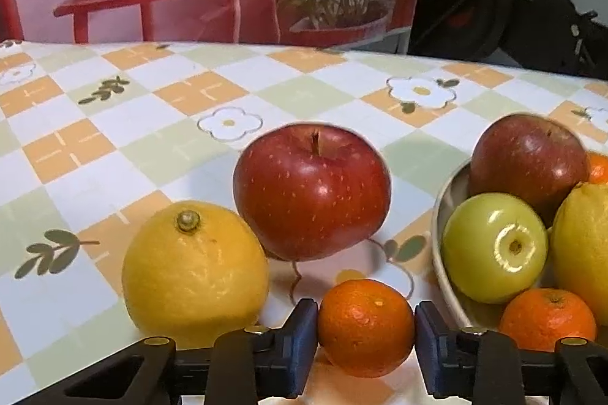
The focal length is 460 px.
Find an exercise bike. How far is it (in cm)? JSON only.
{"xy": [469, 13], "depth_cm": 123.5}
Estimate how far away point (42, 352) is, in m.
0.153
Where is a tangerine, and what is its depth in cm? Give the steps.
Pixel: (364, 317)
Opposite edges: (365, 279), (365, 377)
Apparent size = 377 - 279 = 98 px
Real size ≈ 3.2 cm
Distance = focal length · real size / apparent size = 460 · 3.2 / 98 = 15.0 cm
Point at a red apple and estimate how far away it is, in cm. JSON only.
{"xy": [310, 185], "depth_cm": 17.6}
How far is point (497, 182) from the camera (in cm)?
21.0
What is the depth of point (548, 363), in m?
0.092
